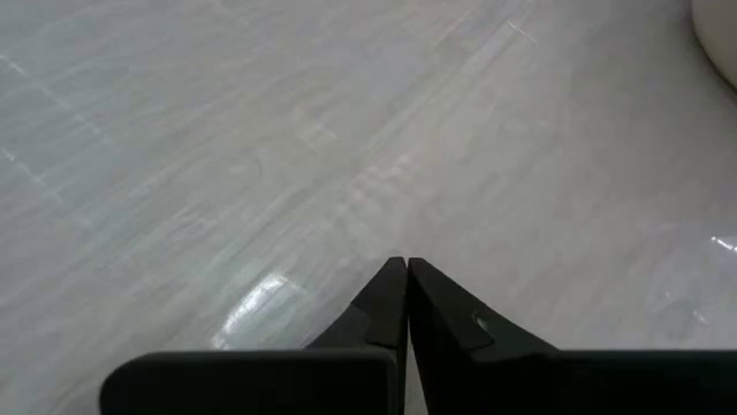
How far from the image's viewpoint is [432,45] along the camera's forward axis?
16.4 centimetres

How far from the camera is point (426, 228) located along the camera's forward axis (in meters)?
0.13

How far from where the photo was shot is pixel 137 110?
12.0 cm

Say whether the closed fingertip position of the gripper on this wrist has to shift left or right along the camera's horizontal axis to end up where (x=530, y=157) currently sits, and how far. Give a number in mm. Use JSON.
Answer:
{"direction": "right", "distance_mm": 54}

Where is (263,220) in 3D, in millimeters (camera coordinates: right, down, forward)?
(-33, 3, 114)

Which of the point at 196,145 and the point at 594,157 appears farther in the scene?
the point at 594,157

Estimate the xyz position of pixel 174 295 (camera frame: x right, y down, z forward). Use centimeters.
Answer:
(-5.3, 2.3, 10.0)

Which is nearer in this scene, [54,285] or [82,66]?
[54,285]

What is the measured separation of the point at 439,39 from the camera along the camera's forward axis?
16.7 centimetres

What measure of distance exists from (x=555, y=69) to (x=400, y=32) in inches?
3.06

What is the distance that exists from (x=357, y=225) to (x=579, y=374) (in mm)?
90

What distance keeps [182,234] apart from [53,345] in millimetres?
39

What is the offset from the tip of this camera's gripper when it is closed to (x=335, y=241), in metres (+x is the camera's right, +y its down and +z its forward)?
(-0.021, -0.009, 0.007)

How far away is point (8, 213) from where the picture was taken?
0.323ft

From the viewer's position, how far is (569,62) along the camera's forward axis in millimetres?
182

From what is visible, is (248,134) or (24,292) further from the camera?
(248,134)

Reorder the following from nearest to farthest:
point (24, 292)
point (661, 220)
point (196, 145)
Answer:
point (24, 292)
point (196, 145)
point (661, 220)

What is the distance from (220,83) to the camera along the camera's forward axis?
0.430 feet

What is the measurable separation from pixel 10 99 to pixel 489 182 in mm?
158

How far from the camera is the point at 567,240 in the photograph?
0.453ft

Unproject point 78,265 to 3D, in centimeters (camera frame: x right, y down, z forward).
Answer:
(-7.8, 1.5, 9.8)

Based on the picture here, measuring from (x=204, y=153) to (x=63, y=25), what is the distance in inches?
2.72

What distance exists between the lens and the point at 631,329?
0.13 m

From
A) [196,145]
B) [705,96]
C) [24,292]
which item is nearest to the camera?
[24,292]

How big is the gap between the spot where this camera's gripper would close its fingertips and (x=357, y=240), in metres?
0.02

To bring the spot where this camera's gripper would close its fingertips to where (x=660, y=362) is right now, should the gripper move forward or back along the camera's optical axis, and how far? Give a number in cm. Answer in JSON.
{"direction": "back", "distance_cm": 7.4}

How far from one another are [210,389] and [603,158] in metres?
0.17
